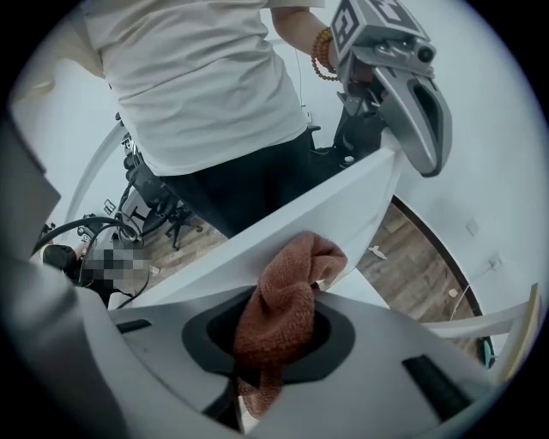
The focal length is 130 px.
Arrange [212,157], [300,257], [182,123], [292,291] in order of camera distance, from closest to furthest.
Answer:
[292,291] → [300,257] → [182,123] → [212,157]

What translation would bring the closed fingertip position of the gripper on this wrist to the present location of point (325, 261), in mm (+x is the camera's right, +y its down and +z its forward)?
(54, -13, 2)

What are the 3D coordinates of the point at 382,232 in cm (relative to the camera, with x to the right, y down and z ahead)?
(78.1, 11.2, 76.2)

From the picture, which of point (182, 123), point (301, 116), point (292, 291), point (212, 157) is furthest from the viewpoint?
point (301, 116)

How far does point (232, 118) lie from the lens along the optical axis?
15.7 centimetres

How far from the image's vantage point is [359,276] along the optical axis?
35.5cm

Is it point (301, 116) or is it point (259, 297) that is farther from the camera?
point (301, 116)

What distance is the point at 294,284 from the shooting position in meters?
0.085

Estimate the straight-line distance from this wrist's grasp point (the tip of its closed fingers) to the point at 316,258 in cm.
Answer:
4.8

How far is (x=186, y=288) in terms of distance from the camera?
3.12 inches

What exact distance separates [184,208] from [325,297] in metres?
1.705

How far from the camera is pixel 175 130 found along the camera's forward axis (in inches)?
5.28

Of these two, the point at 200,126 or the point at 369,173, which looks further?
the point at 200,126

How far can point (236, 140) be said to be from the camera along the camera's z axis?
0.585 feet

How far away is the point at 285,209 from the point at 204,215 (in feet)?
0.777

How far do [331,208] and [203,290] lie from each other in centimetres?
12.6

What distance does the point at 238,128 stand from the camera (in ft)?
0.553

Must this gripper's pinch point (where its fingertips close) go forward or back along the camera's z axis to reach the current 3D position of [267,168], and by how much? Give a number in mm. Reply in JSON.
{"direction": "forward", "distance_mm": 136}

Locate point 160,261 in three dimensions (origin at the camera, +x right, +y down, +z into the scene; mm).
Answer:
(-1374, 539, 1246)

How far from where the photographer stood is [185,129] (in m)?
0.138

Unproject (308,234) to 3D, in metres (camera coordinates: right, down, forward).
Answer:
(0.031, 0.015, 0.109)

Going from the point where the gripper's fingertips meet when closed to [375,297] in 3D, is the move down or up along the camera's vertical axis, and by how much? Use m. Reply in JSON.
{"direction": "down", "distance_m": 0.198}

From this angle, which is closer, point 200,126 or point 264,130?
point 200,126

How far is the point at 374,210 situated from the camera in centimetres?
14.6

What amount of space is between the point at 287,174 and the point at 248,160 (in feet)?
0.321

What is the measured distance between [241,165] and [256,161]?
0.097 ft

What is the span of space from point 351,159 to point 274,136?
733 mm
